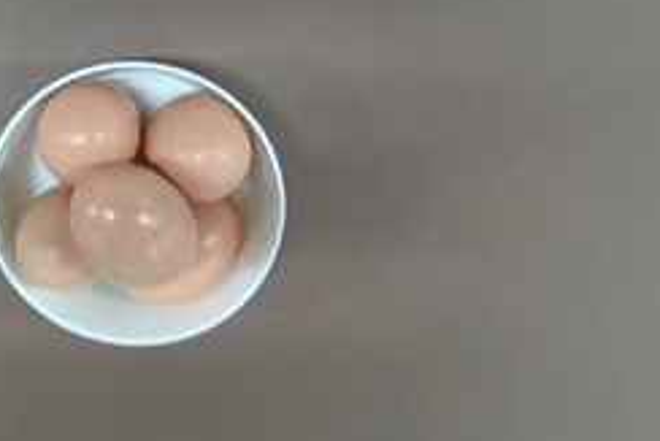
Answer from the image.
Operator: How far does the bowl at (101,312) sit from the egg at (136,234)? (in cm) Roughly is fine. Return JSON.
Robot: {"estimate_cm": 6}
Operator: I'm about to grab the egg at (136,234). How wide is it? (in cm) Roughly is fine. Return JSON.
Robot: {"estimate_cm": 5}
